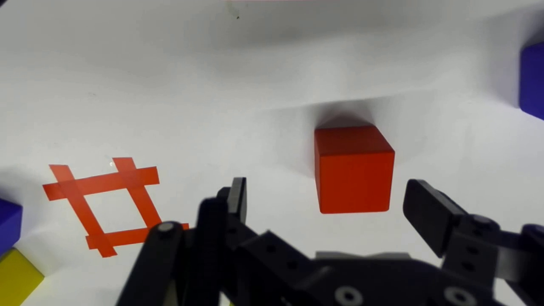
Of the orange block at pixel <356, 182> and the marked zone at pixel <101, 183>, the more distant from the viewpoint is the marked zone.
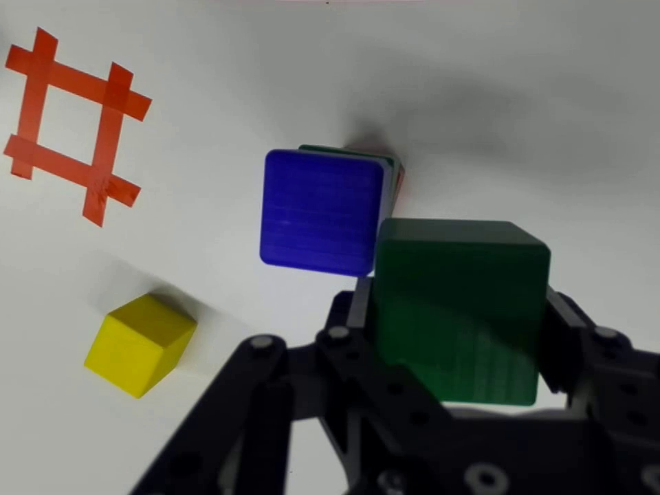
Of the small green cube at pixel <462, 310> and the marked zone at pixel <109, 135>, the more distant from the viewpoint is the marked zone.
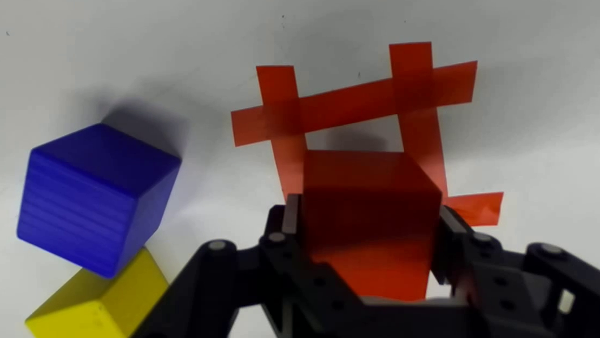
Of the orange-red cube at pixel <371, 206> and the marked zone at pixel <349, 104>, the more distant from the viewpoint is the marked zone.
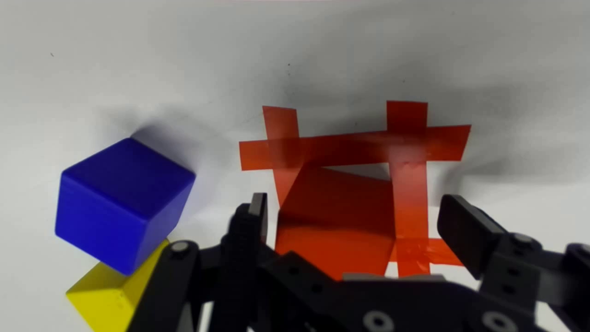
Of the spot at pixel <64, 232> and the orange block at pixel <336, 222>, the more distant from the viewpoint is the spot at pixel <64, 232>.
